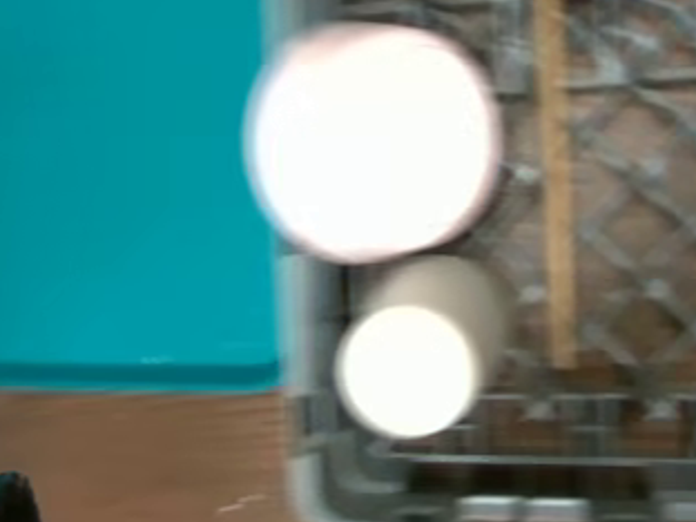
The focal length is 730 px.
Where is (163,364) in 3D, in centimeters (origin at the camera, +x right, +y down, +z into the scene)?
(-11.7, 6.7, 47.3)

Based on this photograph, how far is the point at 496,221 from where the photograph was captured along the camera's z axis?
40.1 cm

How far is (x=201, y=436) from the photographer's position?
0.473 meters

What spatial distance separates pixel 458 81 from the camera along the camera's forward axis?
0.330m

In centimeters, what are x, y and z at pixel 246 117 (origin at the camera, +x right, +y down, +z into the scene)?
(-6.2, -9.0, 45.3)

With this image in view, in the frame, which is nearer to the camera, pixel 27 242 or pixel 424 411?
pixel 424 411

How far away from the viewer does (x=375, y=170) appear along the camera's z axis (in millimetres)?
318

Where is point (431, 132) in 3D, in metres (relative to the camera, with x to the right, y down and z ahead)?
(0.039, -0.058, 0.328)

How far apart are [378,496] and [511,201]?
6.83 inches

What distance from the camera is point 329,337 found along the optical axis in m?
0.372

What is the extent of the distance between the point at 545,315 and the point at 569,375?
0.116 ft

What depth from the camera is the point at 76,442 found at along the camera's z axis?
50.0 cm

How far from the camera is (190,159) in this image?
464mm

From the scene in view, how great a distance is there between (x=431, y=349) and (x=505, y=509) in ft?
0.393

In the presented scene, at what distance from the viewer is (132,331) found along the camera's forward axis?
0.480 m

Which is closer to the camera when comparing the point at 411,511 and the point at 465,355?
the point at 465,355

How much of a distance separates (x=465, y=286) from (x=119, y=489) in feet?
0.942

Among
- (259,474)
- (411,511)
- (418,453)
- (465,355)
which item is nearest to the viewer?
(465,355)

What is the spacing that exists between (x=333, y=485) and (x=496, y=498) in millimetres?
88

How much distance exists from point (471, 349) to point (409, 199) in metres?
0.074

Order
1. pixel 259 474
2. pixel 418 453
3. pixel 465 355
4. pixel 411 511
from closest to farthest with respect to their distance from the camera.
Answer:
1. pixel 465 355
2. pixel 411 511
3. pixel 418 453
4. pixel 259 474

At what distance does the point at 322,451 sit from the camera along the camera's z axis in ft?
1.183

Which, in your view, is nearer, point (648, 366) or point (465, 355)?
point (465, 355)
